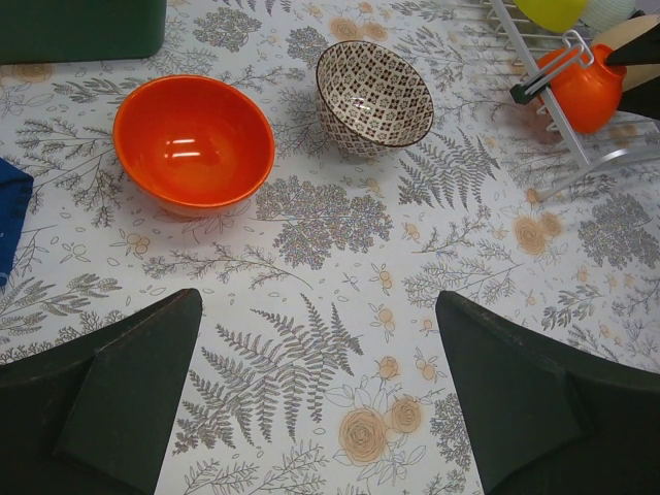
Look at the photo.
Seen from the wrist camera, the patterned bowl near <374, 102> is offset from the fingertips by 5.4 cm right.
Measured along the approach axis, the fingertips are short of the patterned bowl near <374, 102> by 30.0 cm.
To line up with the resting red-orange bowl near <193, 139>, the gripper must shift left.
Measured at the fingertips, my distance to the blue cloth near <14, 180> is 25.7 cm.
